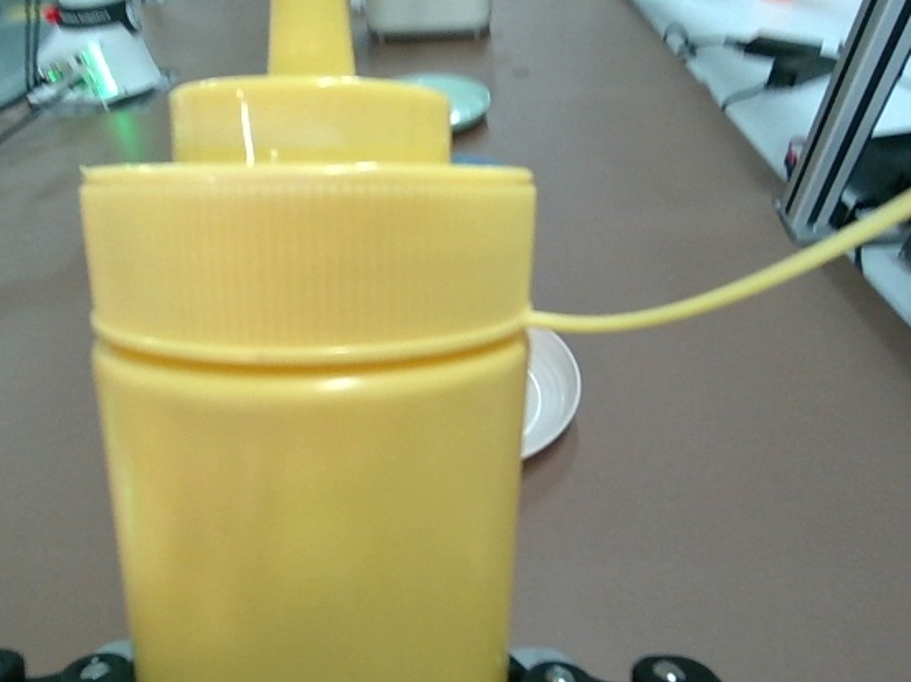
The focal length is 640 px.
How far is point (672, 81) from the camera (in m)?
1.044
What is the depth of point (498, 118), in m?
0.975
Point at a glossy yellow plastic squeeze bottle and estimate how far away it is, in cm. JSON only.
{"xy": [310, 286], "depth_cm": 6.6}
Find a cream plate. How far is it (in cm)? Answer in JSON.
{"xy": [553, 385], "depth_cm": 53.6}
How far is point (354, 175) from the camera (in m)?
0.064
